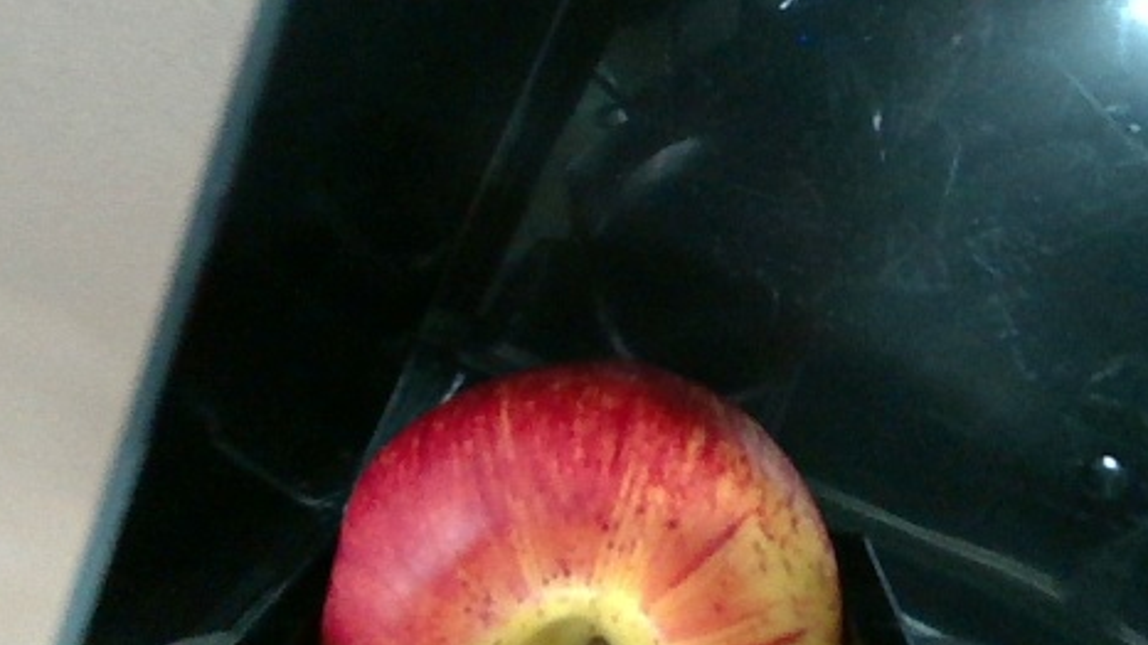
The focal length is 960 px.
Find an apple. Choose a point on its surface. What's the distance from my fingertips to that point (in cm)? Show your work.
Where the fingertips would meet: pixel (595, 605), depth ≈ 16.4 cm
Apple: pixel (580, 628), depth ≈ 11.7 cm
Forward = object depth − fingertip depth = 11.7 − 16.4 = -4.7 cm
Right of the fingertips ≈ 0.1 cm
Down from the fingertips ≈ -1.5 cm
Straight-line distance = √(forward² + right² + down²) = √((-4.7)² + 0.1² + (-1.5)²) = 4.9 cm
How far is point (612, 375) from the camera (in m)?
0.133
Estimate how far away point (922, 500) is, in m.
0.219
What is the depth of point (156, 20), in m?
0.216
